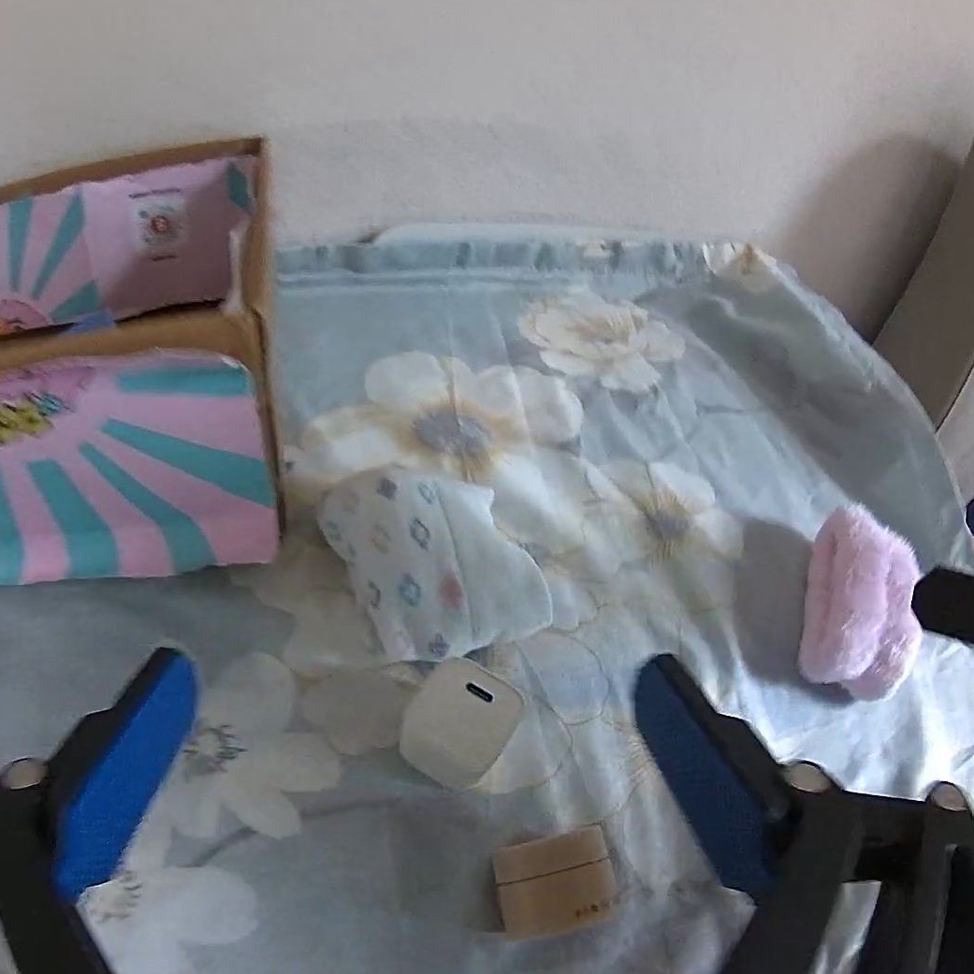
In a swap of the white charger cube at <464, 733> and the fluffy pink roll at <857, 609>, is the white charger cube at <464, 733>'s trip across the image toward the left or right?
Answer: right
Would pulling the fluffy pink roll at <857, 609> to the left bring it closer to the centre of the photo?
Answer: yes
